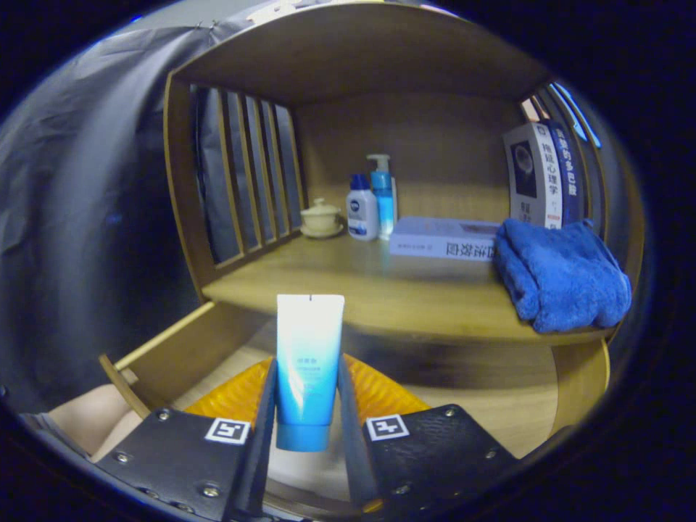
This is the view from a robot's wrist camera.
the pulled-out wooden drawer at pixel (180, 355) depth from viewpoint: 22 centimeters.
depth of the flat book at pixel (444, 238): 32 centimeters.
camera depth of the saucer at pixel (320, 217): 45 centimeters.
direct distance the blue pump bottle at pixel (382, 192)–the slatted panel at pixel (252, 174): 23 centimeters.
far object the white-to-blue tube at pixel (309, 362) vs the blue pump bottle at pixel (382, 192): The blue pump bottle.
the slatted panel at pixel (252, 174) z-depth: 35 centimeters.
